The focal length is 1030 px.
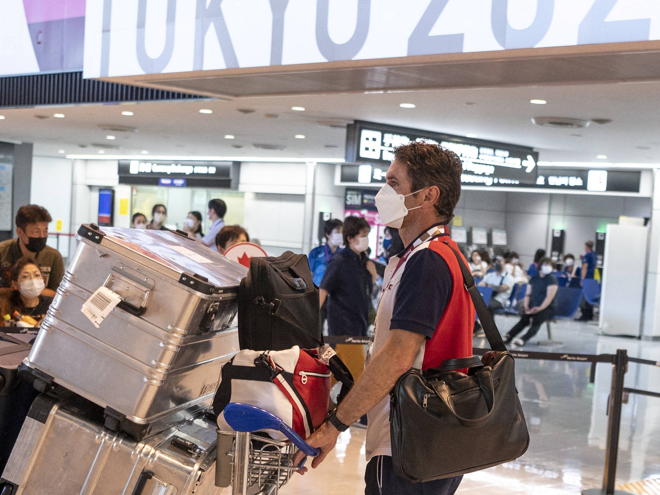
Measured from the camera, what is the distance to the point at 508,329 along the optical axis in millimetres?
18145

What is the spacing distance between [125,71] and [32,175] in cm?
1680

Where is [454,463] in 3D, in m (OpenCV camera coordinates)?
(0.32, 0.55, 2.56)

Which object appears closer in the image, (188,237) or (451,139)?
(188,237)

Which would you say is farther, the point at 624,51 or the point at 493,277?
the point at 493,277

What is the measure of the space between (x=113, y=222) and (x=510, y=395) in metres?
26.1

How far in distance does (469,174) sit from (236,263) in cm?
1044

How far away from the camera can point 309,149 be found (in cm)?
1933

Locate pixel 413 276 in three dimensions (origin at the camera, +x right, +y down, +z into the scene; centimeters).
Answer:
(22, 8, 262)

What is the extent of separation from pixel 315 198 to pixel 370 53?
49.8 ft

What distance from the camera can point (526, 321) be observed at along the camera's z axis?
14.7 m

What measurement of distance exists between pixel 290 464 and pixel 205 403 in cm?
33

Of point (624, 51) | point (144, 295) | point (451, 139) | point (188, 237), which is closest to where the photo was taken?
point (144, 295)

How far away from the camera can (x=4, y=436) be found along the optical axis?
2631mm

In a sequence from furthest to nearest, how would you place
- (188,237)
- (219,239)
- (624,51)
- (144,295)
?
(219,239) → (624,51) → (188,237) → (144,295)

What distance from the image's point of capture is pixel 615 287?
18.2 metres

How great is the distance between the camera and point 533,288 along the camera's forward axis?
567 inches

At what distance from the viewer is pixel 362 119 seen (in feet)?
41.8

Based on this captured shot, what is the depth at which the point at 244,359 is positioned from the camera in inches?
96.8

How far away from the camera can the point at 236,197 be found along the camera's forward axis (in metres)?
24.8

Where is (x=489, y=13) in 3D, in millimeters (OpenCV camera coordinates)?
(1042, -1513, 6746)

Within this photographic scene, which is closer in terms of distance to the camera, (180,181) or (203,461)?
(203,461)

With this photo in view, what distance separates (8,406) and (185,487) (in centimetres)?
51
